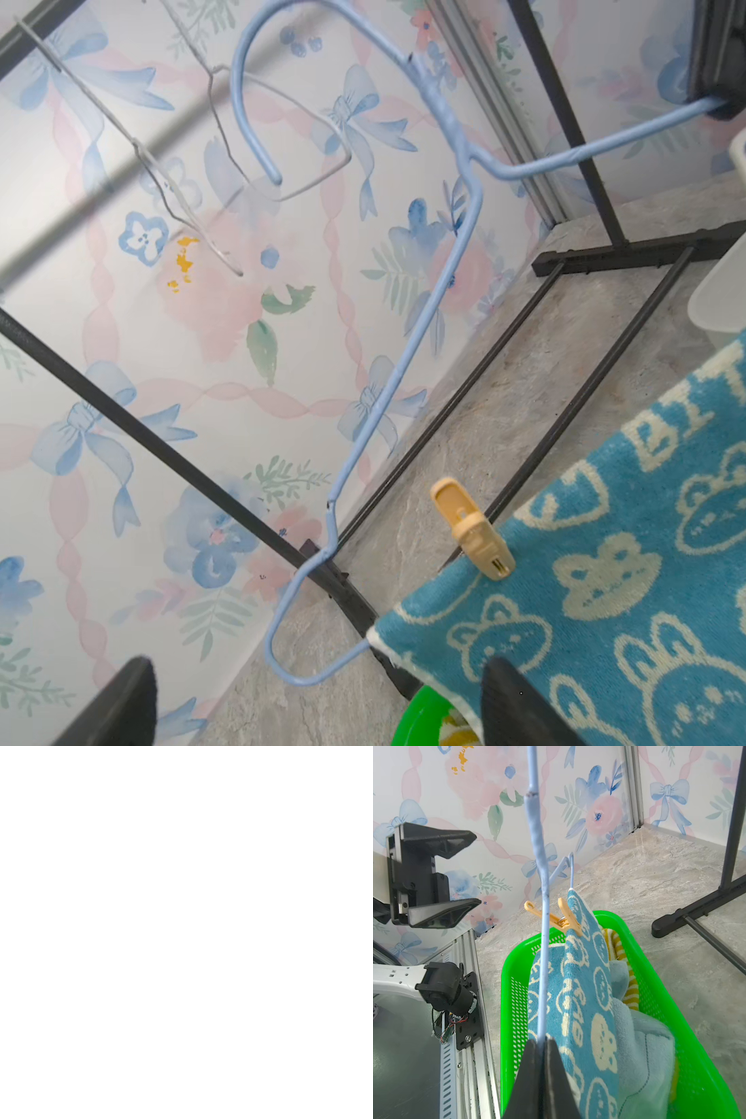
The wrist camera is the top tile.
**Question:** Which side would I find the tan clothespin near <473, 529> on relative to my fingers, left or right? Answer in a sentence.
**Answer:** For the tan clothespin near <473, 529>, it's right.

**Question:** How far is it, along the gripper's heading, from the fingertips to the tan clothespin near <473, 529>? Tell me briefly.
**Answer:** 0.08 metres.

